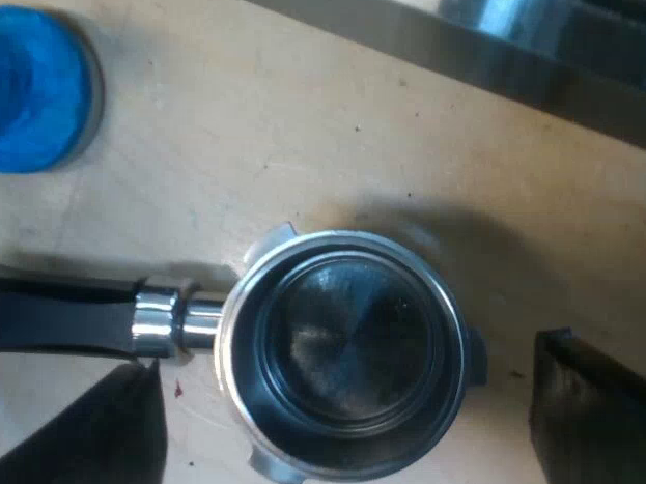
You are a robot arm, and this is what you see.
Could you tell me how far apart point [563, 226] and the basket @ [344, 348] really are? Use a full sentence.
Point [563, 226] and the basket @ [344, 348] sit about 3 in from each other.

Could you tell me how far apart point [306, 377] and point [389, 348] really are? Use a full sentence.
Point [306, 377] and point [389, 348] sit about 1 in from each other.

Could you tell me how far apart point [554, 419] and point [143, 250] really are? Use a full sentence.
Point [554, 419] and point [143, 250] sit about 5 in from each other.

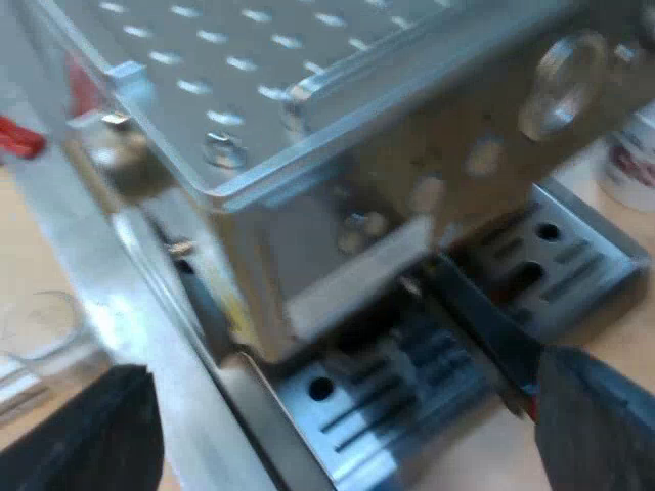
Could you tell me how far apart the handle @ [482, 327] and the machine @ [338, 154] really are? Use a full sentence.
The handle @ [482, 327] and the machine @ [338, 154] sit about 5 in from each other.

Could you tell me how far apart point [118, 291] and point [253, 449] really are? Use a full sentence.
Point [118, 291] and point [253, 449] sit about 7 in from each other.

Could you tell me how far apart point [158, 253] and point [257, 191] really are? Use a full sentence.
Point [158, 253] and point [257, 191] sit about 7 in from each other.

